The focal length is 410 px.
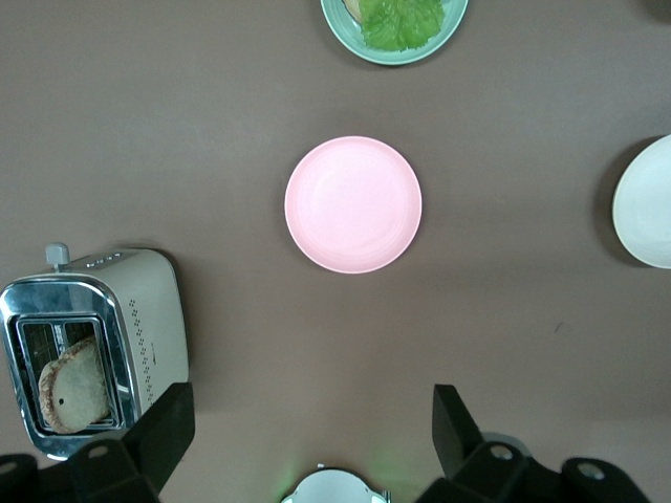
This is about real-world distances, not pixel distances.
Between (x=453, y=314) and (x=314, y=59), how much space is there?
1.439 feet

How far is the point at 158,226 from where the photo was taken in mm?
631

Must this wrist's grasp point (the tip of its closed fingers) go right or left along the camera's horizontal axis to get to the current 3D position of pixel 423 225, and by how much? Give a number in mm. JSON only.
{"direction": "right", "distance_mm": 139}

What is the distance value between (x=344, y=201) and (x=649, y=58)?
46.5 cm

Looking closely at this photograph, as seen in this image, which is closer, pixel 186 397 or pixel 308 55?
pixel 186 397

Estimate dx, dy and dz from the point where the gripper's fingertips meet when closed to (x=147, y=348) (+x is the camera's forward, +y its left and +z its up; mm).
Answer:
(365, 240, -59)

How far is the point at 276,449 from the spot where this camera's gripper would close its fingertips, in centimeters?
62.4

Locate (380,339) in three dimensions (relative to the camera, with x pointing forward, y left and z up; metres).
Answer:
(0.662, -0.067, -0.135)

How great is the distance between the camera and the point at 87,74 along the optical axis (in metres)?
0.584

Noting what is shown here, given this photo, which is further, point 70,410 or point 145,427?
point 70,410

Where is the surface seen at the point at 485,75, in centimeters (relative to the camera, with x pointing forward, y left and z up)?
(56.9, -20.8, 25.4)

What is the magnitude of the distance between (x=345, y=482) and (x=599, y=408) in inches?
17.64

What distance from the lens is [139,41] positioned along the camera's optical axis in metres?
0.572

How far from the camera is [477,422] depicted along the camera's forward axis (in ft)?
2.263

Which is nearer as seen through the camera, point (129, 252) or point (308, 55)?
point (308, 55)

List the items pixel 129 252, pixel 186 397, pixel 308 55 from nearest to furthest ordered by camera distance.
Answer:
1. pixel 186 397
2. pixel 308 55
3. pixel 129 252

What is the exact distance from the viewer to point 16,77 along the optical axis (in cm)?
58.8

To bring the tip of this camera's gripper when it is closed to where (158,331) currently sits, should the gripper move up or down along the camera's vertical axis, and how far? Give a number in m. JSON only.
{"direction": "down", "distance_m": 0.043}

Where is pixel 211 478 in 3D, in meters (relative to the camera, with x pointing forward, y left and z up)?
(0.732, 0.232, -0.404)

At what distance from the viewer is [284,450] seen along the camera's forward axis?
0.714 meters

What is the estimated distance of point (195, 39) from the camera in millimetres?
570

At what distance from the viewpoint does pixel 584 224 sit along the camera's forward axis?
0.611 metres

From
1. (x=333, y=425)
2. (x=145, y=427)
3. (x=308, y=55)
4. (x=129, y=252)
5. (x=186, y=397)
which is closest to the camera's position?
(x=145, y=427)

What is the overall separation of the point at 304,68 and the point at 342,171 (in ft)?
0.503

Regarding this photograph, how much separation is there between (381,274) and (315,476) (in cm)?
38.1

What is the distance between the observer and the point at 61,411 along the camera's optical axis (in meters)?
0.455

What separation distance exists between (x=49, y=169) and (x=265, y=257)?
1.165ft
